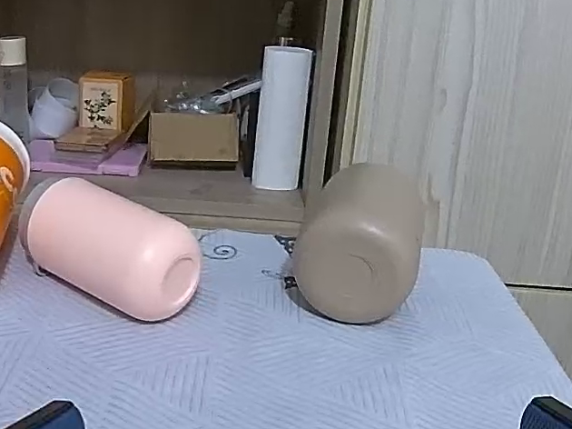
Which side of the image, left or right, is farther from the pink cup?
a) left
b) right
b
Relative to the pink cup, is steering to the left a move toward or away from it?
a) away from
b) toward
b
